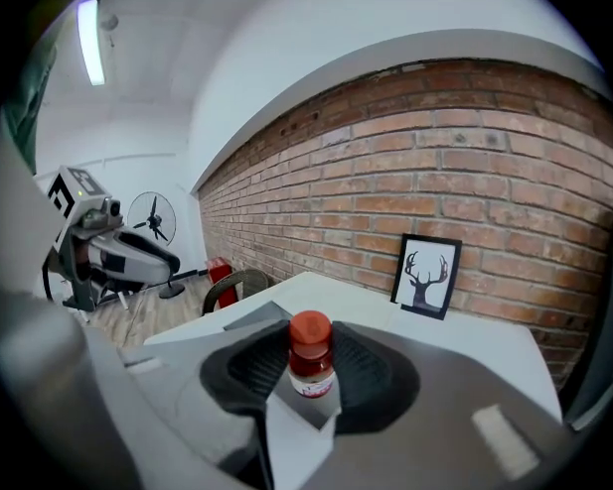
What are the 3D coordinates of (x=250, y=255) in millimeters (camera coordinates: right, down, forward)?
(-397, 74, 1033)

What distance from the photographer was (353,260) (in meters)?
0.492

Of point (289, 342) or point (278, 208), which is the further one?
point (278, 208)

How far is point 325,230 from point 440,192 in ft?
1.250

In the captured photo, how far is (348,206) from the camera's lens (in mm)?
469

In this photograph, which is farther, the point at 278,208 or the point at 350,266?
the point at 278,208

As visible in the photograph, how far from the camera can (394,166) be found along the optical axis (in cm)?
34.4

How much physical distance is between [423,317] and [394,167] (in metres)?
0.410

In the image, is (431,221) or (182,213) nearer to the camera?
(431,221)

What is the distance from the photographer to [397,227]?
375 millimetres

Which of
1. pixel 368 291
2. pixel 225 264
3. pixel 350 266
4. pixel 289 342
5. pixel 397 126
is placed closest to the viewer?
pixel 289 342

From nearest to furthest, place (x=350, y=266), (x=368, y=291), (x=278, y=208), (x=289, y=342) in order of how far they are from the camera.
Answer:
(x=289, y=342) < (x=368, y=291) < (x=350, y=266) < (x=278, y=208)

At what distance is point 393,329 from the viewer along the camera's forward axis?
28.7 cm

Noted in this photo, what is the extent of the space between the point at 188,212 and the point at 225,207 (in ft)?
5.023

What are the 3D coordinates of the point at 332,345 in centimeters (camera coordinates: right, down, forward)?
(1.9, 7.5, 9.8)

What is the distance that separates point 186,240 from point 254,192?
219.6 cm

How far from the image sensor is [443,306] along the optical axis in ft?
0.904

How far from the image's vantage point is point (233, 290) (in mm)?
1393

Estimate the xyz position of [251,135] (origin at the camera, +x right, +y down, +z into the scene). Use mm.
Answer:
(-299, -594, 684)

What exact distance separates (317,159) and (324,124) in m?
0.134

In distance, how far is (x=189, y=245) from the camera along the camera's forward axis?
2.213 m

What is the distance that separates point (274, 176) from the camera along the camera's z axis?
2.285 ft

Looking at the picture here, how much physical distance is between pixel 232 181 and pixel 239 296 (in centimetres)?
106.1
